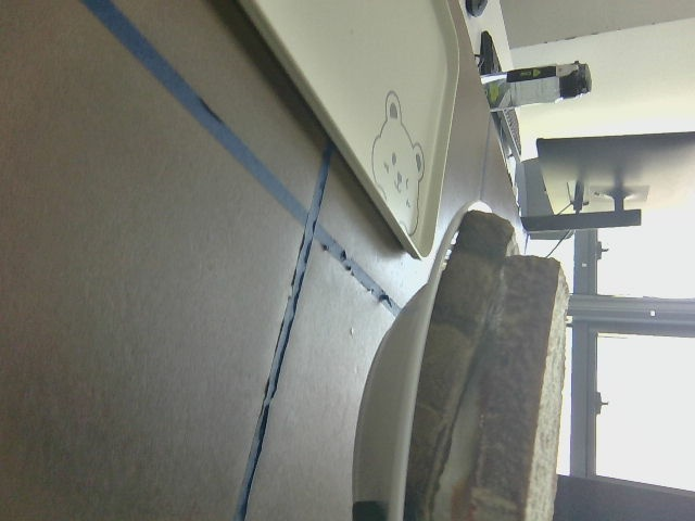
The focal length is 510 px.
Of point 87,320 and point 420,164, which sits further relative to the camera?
point 420,164

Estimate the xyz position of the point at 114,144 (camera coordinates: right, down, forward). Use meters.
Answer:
(-0.084, -0.043, 0.183)

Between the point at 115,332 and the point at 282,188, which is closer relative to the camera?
the point at 115,332

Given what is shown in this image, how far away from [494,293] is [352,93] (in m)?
0.219

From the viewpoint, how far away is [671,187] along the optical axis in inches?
44.05

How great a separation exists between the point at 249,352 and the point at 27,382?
109 millimetres

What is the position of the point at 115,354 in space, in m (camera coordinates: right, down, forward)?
(-0.085, 0.033, 0.184)

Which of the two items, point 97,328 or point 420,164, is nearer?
point 97,328

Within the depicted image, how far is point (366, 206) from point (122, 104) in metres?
0.212

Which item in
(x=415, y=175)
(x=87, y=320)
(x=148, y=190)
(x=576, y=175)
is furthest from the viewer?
(x=576, y=175)

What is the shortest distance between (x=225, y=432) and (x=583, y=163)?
1.080 m

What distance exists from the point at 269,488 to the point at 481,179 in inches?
21.93

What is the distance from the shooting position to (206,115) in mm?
224

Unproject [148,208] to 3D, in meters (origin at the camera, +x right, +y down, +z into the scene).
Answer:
(-0.078, -0.021, 0.196)

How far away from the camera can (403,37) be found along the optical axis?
1.424 feet

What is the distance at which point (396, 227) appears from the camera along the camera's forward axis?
1.305 ft

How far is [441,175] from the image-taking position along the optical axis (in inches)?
19.74

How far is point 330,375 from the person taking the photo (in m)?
0.329

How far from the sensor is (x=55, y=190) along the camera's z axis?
6.44 inches

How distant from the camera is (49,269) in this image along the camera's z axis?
0.162m

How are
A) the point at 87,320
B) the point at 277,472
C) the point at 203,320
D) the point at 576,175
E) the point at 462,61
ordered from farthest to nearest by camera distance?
the point at 576,175 > the point at 462,61 > the point at 277,472 > the point at 203,320 > the point at 87,320

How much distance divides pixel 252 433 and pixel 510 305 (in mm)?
153

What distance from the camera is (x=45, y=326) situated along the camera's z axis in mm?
161
